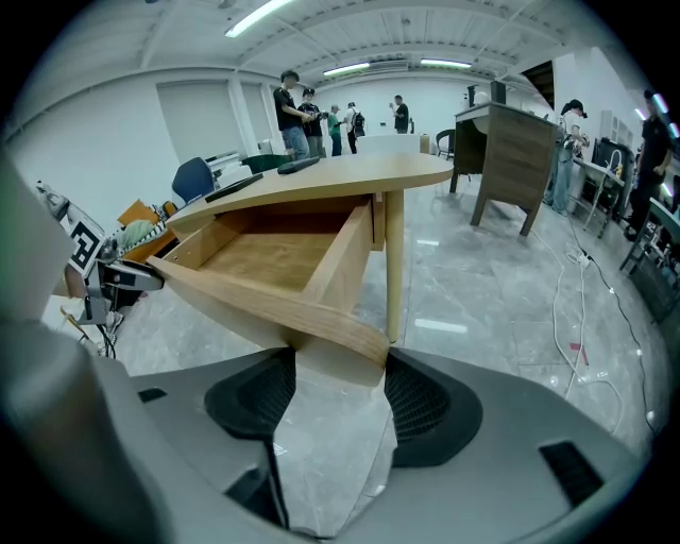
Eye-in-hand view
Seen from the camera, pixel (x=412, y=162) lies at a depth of 25.6 centimeters.
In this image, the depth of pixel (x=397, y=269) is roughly 30.8 centimeters.
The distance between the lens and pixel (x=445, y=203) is 115.9 centimeters.
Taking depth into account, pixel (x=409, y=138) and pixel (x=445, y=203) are 94.9 centimeters apart.
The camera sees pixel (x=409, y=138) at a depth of 140.7 centimeters.
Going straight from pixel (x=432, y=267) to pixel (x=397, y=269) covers 46.4 centimeters.
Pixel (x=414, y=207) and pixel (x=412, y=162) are 105.3 centimeters apart.
